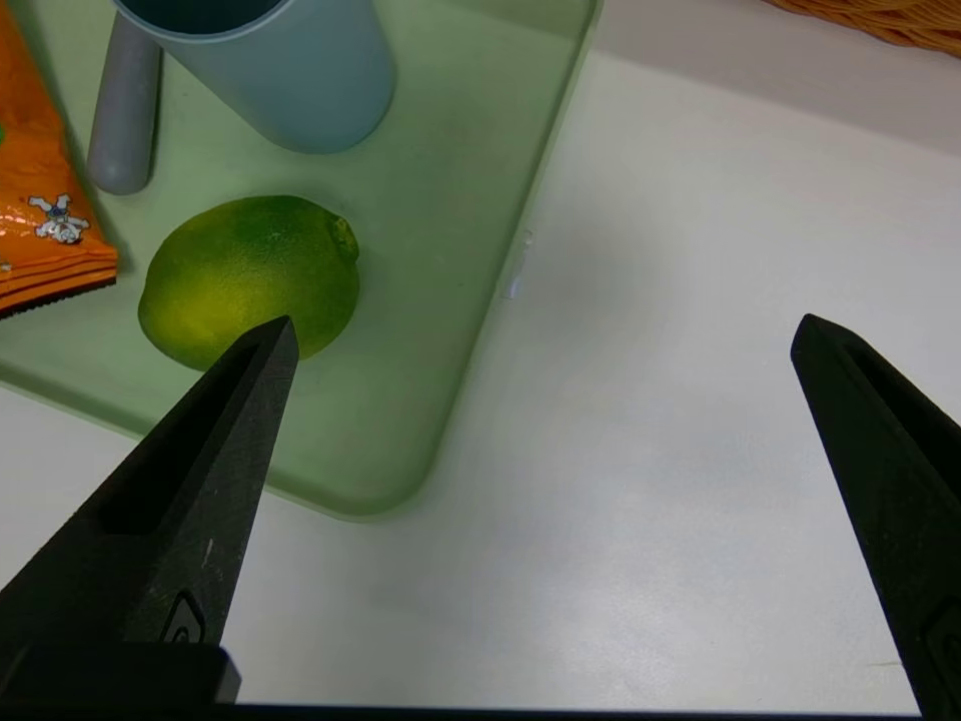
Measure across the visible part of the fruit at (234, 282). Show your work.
Physical size: about 7.9 cm
Endpoints: (142, 293), (358, 268)
Size in the image = sqrt((358 - 142)^2 + (293 - 268)^2) = 217 px
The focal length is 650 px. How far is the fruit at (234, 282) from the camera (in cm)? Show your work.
Depth = focal length * physical size / size in the image = 650 * 7.9 / 217 = 23.7 cm
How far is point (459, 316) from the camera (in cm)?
28.1
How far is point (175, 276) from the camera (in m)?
0.230
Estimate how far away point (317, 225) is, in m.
0.240
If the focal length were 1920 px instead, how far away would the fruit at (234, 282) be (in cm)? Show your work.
Depth = focal length * physical size / size in the image = 1920 * 7.9 / 217 = 69.9 cm
